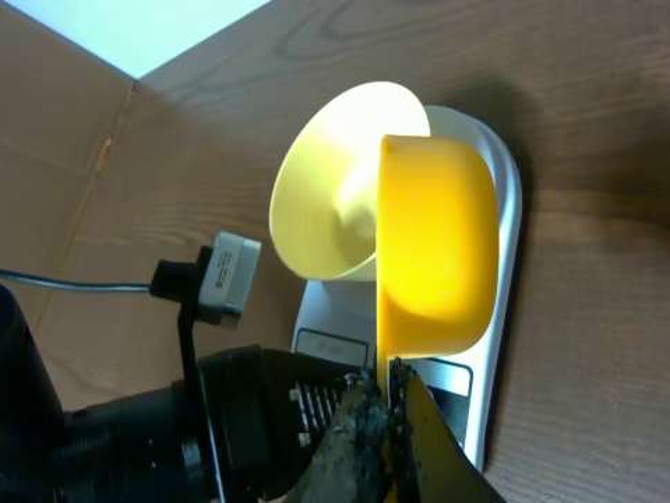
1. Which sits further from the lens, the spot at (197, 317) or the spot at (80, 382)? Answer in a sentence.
Between the spot at (80, 382) and the spot at (197, 317), the greater distance from the camera belongs to the spot at (80, 382).
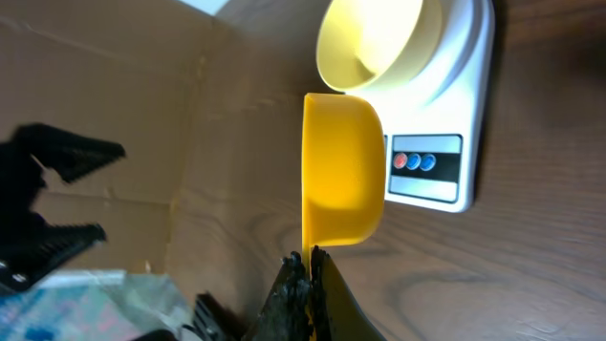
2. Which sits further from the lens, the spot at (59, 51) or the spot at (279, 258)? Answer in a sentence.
Between the spot at (279, 258) and the spot at (59, 51), the greater distance from the camera belongs to the spot at (59, 51).
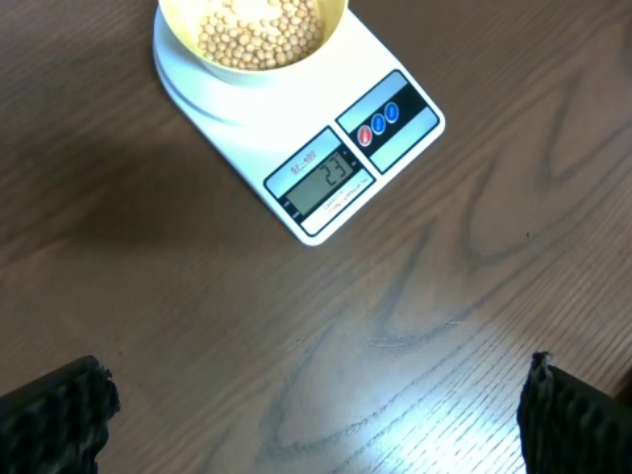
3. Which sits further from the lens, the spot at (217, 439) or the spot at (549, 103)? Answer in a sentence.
Between the spot at (549, 103) and the spot at (217, 439), the greater distance from the camera belongs to the spot at (549, 103).
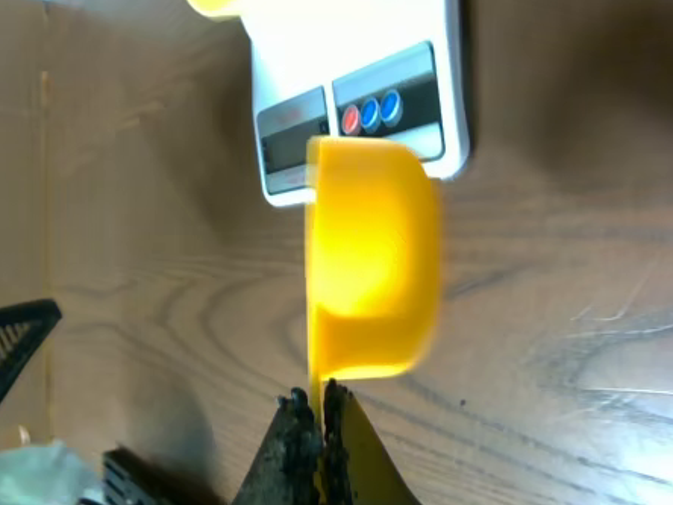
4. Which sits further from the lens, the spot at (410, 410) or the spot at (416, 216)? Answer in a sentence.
Between the spot at (416, 216) and the spot at (410, 410), the greater distance from the camera belongs to the spot at (410, 410).
